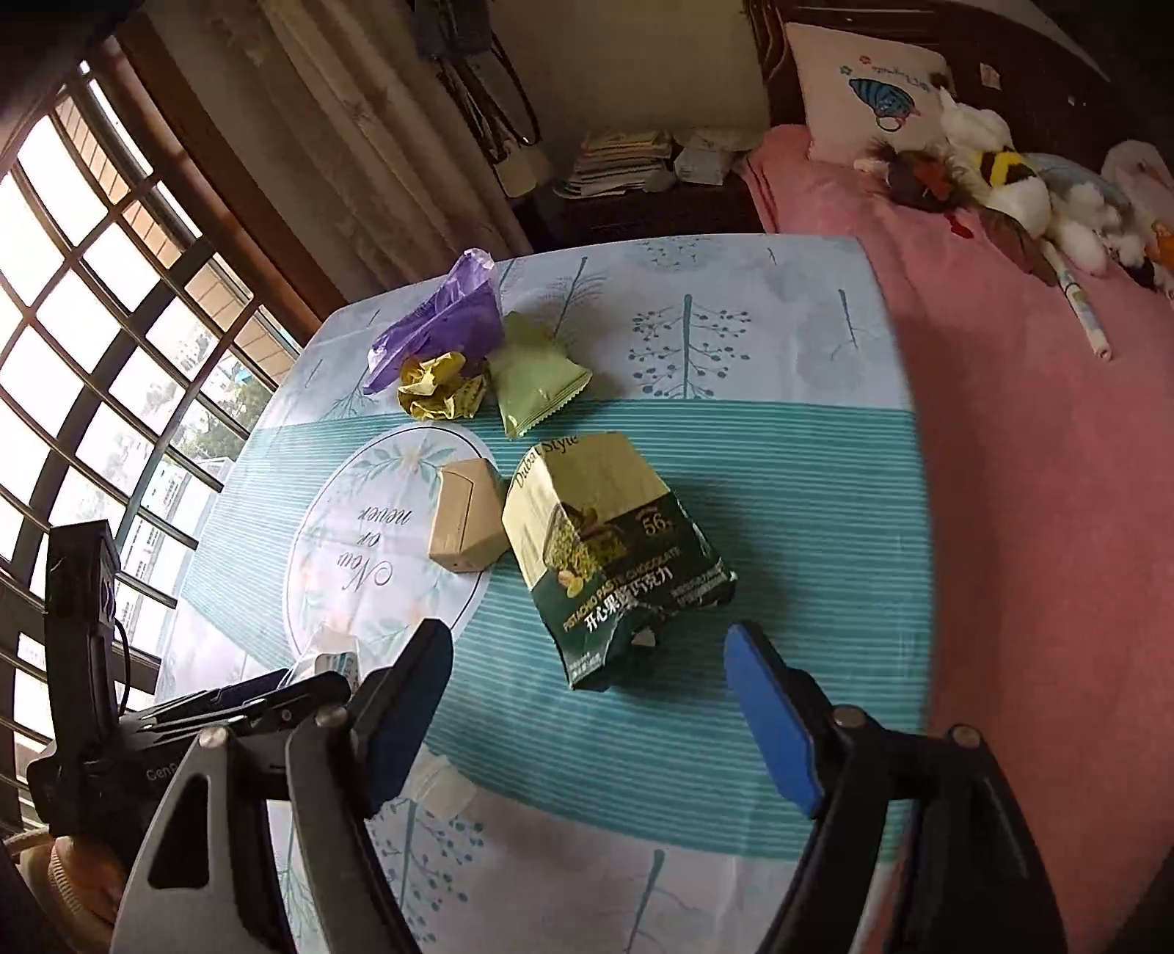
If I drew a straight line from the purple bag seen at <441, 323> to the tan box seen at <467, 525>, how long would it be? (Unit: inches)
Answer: 5.6 in.
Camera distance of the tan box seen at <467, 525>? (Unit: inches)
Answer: 9.2 in.
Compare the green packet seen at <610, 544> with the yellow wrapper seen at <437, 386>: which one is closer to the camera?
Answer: The green packet.
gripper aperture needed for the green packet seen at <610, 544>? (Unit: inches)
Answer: 3.0 in.
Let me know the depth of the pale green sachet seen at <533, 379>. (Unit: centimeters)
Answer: 28.0 cm.
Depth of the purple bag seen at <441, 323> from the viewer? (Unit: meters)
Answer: 0.274 m.
